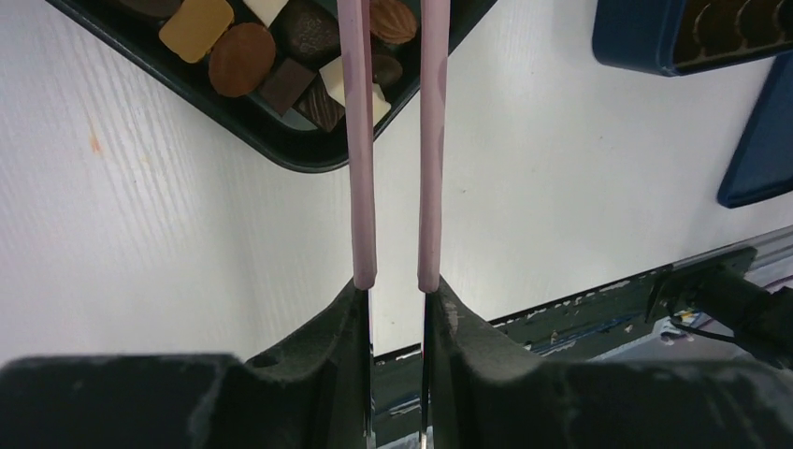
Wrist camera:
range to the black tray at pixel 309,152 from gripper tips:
10.5 centimeters.
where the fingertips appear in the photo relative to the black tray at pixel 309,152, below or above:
Below.
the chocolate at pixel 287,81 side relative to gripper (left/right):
Left.
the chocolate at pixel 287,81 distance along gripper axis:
9.5 centimeters.
